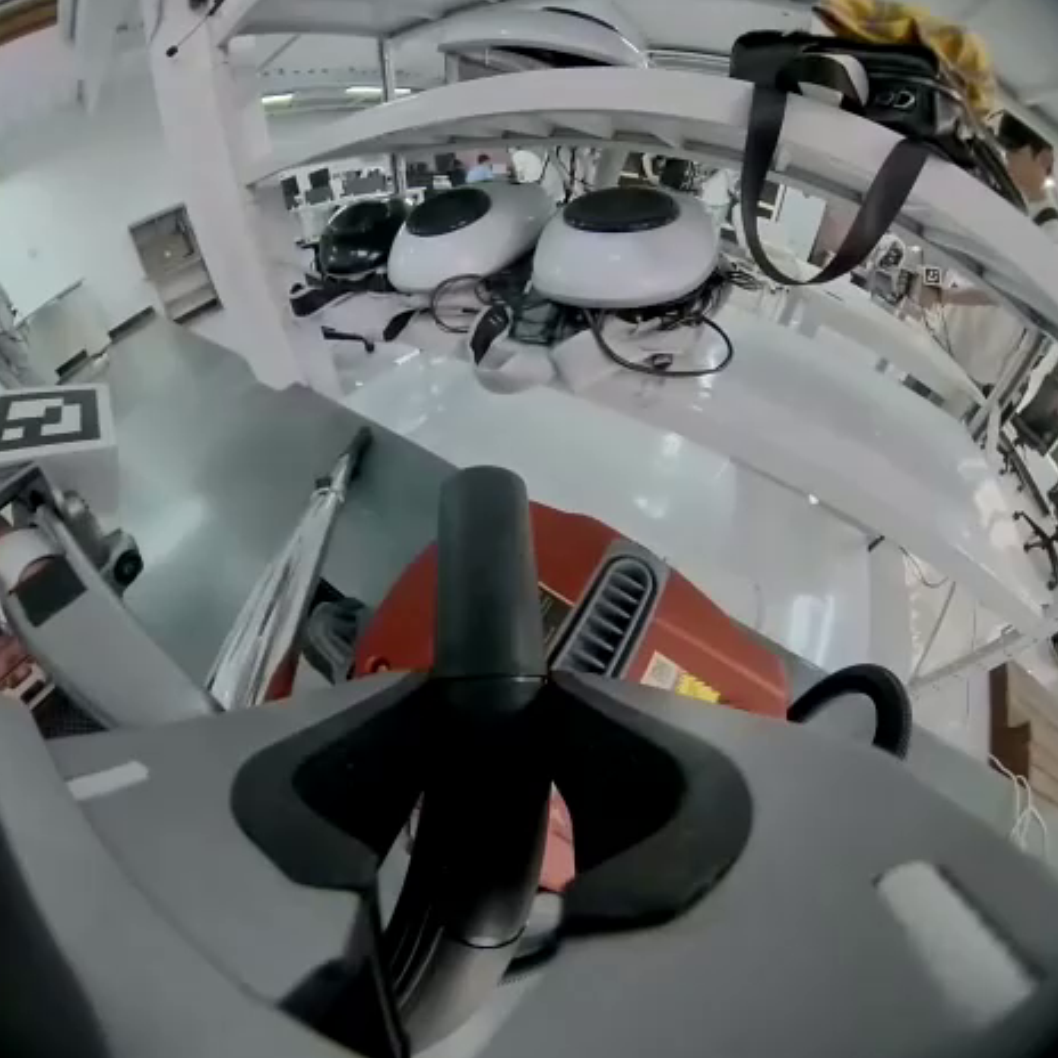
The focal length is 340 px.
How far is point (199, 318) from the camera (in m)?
2.611
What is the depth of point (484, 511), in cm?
11.3
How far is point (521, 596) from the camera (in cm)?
10.4
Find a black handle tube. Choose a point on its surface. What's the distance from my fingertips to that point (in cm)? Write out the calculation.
Where the fingertips would meet: at (471, 659), depth ≈ 10.7 cm
Black handle tube: at (486, 571), depth ≈ 10.5 cm
Forward = object depth - fingertip depth = 10.5 - 10.7 = -0.2 cm
Right of the fingertips ≈ 0.5 cm
Down from the fingertips ≈ -3.0 cm
Total distance = √(forward² + right² + down²) = √((-0.2)² + 0.5² + (-3.0)²) = 3.0 cm
